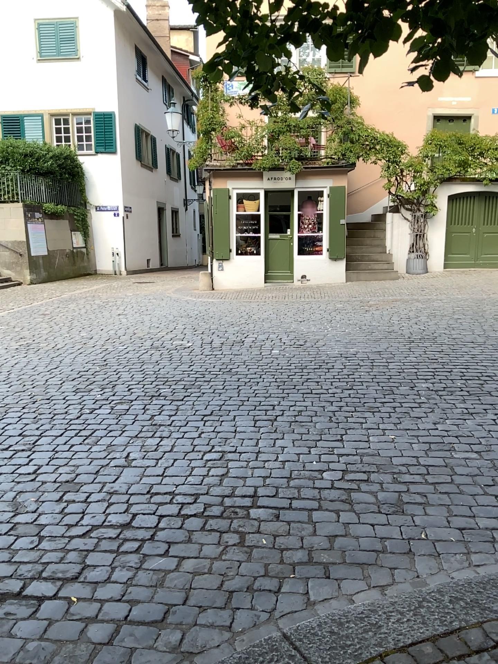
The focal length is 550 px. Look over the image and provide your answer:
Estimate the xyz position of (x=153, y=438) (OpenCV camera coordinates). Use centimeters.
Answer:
(-74, 82, 420)

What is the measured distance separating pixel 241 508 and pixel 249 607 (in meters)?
0.85

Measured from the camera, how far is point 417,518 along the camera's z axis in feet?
9.83

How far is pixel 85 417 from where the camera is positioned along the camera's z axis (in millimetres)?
4691

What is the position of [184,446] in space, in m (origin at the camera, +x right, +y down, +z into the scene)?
(-0.48, 0.85, 4.03)

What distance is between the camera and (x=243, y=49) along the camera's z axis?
289cm

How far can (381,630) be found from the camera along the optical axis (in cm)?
203

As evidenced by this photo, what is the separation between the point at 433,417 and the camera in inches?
174

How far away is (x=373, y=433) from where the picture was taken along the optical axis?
4.18m

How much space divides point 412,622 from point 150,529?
4.71 ft

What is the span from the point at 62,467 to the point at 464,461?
269cm

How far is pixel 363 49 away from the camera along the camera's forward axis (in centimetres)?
274

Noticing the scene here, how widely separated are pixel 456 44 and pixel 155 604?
2939mm

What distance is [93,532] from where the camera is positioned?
115 inches

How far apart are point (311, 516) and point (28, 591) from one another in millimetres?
1465

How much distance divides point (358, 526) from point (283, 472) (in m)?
0.76

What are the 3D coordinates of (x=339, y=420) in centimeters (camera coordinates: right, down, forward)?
(73, 73, 445)

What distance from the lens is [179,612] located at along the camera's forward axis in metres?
2.30
